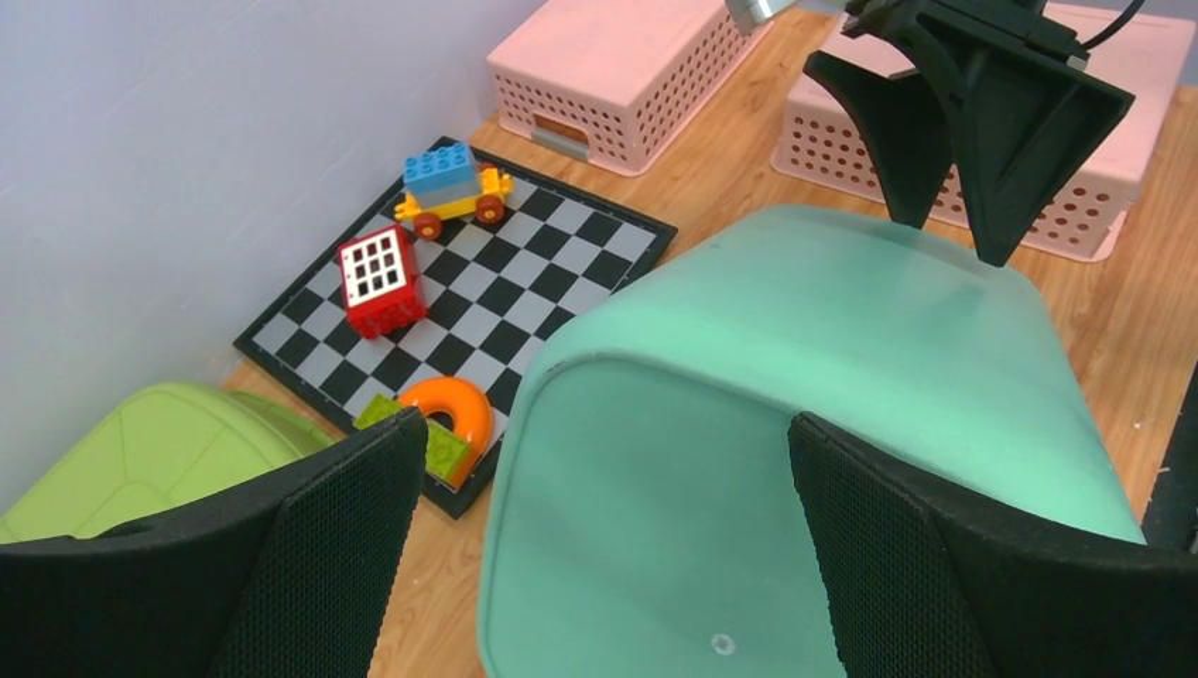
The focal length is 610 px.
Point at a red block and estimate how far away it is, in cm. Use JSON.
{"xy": [380, 274], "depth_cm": 55.4}
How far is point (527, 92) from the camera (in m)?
0.642
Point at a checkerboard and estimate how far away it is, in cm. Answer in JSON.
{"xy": [517, 274], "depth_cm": 56.8}
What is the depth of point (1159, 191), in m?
0.509
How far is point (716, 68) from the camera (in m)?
0.659
